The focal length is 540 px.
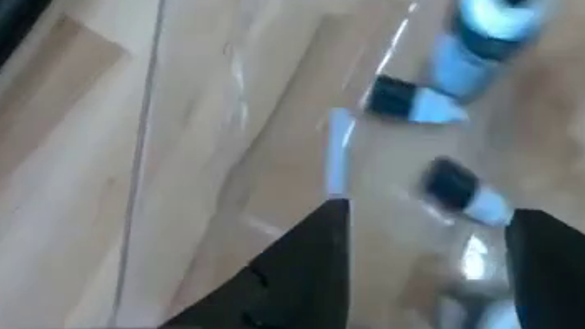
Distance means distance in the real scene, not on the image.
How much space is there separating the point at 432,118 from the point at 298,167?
72mm

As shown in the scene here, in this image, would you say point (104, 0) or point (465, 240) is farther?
point (104, 0)

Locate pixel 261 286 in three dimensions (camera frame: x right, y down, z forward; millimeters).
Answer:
(-4, 16, 71)

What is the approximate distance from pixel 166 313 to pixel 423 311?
0.122 m

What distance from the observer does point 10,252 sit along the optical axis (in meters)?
0.282

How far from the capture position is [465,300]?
0.834ft

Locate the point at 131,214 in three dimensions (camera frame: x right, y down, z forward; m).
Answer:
(-0.077, 0.024, 0.279)

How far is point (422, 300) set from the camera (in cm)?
25.7

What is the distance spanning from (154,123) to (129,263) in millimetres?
69

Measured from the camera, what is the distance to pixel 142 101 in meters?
0.288

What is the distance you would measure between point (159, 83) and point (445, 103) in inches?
5.77

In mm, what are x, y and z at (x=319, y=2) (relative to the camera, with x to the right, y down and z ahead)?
(15, -88, 287)

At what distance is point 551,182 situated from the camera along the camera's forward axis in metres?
0.258

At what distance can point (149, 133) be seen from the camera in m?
0.285

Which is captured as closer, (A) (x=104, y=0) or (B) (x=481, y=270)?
(B) (x=481, y=270)

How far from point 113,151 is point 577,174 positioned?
0.236m

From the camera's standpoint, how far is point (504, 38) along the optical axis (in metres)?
0.181

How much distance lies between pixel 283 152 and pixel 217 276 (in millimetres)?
67

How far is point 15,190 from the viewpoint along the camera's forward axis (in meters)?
0.287

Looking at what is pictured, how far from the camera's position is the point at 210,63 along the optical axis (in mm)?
288
